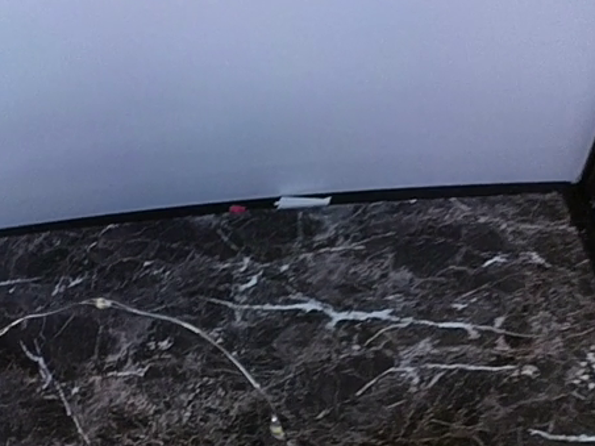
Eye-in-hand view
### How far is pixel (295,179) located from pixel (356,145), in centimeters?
roughly 8.6 centimeters

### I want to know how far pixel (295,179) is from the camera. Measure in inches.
roughly 21.1 inches

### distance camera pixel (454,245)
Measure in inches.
roughly 17.9 inches

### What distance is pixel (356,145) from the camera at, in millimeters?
roughly 497 millimeters

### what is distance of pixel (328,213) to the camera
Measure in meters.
roughly 0.506 meters

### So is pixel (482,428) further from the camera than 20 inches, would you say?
nope

